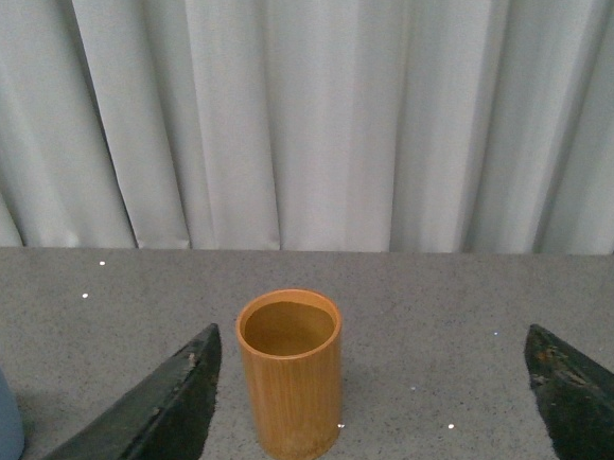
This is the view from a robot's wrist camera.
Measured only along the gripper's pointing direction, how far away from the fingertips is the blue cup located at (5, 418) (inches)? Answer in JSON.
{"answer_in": 6.0}
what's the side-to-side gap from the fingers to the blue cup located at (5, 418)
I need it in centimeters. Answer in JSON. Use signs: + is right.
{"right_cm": -28.2}
